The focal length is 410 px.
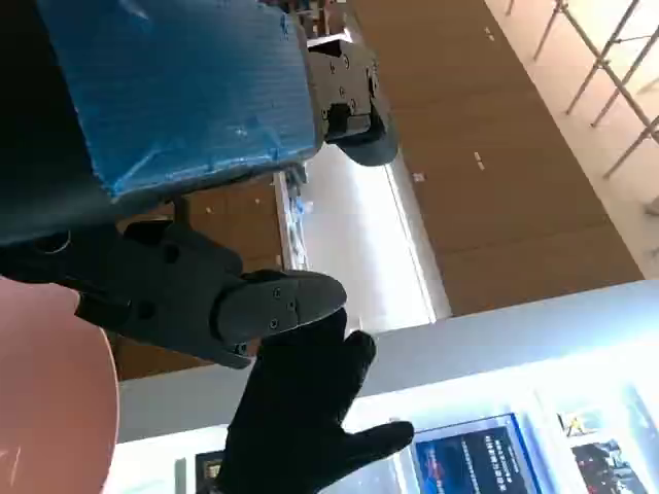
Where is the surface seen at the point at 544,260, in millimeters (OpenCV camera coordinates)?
(928, 49, 1725)

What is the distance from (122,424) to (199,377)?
20.8 cm

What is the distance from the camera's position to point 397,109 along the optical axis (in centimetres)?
221.9

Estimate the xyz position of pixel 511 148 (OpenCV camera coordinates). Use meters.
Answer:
(0.917, -0.506, 2.012)

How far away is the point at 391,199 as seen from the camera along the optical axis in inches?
90.13

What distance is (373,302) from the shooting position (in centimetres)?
204.7

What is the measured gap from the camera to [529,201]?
1.86 metres

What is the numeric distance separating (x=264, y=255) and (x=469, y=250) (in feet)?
3.06

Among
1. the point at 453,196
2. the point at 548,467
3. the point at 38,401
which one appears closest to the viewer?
the point at 38,401

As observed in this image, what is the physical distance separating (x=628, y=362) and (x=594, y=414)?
154 mm

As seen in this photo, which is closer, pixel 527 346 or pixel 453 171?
pixel 527 346

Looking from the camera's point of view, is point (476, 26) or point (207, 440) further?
point (476, 26)

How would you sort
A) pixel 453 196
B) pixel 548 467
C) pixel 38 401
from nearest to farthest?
pixel 38 401 → pixel 548 467 → pixel 453 196

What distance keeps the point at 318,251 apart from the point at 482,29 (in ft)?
5.52

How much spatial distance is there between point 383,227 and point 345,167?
48.5 cm

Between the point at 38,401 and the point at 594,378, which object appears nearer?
the point at 38,401

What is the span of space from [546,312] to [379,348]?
42.2cm

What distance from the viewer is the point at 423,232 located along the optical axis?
1.89 metres

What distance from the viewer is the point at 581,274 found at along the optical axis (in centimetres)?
167.9

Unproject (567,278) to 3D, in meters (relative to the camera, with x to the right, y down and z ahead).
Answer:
(1.003, 0.121, 1.677)

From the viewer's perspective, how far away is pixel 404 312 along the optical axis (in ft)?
6.56

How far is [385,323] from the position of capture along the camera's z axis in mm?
1988

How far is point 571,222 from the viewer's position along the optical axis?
1.79 meters
